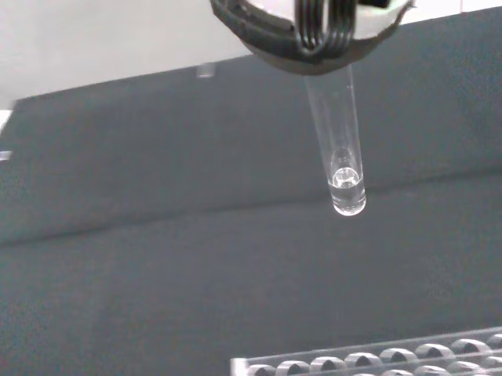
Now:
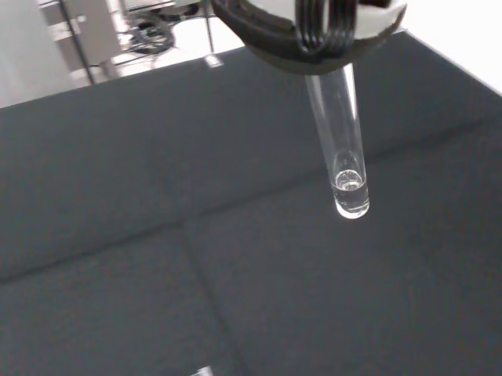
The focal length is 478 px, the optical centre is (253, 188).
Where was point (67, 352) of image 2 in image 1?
[409, 267]
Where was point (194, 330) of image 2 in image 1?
out of view
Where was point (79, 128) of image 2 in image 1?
[395, 64]
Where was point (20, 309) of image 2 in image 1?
[357, 220]
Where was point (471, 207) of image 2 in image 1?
out of view
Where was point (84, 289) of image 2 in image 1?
[418, 214]
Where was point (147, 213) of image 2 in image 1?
[479, 153]
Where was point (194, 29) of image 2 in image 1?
out of view
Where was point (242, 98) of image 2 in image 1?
out of view
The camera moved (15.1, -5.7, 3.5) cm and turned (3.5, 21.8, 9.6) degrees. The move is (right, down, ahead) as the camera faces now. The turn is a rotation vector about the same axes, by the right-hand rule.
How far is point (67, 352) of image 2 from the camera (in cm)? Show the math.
Match in image 1: (409, 267)
Lens distortion: small
Without the rotation = (409, 267) rotated by (-3.5, -21.8, -9.6) degrees = (236, 281)
Disparity in x = 236 - 67 = 169 px
Pixels from centre = 236 - 253 = -17 px
Depth = (focal length * move right - pixels from centre * move ahead) / disparity = (478 * 15.1 - (-17) * 3.5) / 169 = (7217.8 - (-59.5)) / 169 = 7277.3 / 169 = 43.1 cm
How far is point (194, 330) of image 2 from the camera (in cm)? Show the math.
Match in image 1: out of view, so can't triangulate
Depth by eye ≈ 44.8 cm
